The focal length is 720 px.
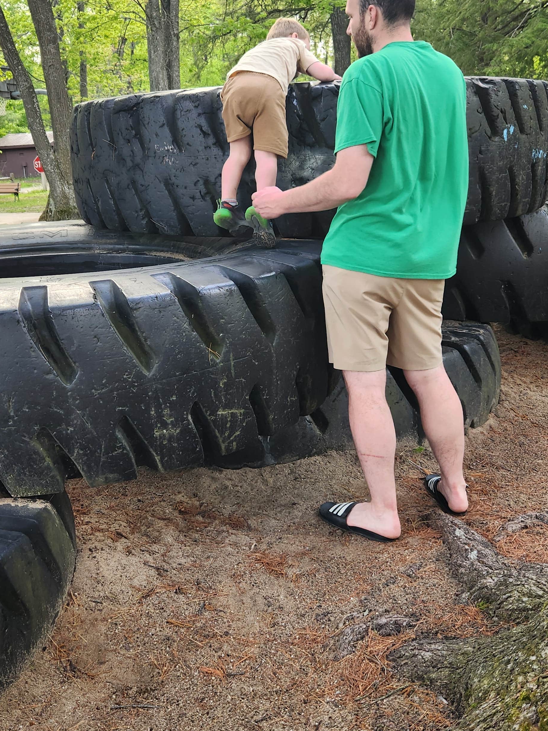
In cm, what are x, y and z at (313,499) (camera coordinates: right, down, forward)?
(14, 50, 275)

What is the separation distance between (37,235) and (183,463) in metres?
2.32

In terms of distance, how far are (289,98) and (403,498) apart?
168cm

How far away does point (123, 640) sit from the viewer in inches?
74.4

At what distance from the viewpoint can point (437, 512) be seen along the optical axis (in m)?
2.57

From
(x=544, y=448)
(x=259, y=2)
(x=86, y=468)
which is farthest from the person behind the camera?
(x=259, y=2)

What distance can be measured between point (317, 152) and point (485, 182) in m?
0.81

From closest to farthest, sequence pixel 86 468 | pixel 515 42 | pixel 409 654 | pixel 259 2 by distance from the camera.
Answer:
pixel 409 654 < pixel 86 468 < pixel 515 42 < pixel 259 2

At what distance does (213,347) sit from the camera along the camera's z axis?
86.1 inches

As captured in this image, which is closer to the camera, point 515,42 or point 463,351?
point 463,351

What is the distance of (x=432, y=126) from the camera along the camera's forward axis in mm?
2338

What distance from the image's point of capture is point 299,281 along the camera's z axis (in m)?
2.44

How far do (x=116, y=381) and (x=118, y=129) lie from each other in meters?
1.92

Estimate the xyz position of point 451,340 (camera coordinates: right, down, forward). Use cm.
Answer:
(78, -12, 328)

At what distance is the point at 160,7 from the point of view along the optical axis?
10.9 meters

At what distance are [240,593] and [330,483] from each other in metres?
0.84

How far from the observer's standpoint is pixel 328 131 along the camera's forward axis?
3.00m

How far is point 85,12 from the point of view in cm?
1742

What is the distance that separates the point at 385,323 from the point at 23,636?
141 cm

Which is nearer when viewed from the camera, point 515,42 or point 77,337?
point 77,337

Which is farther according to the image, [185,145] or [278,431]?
[185,145]

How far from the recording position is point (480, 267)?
12.0 ft

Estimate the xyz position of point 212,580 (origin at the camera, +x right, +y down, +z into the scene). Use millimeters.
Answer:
(-188, 639, 2175)
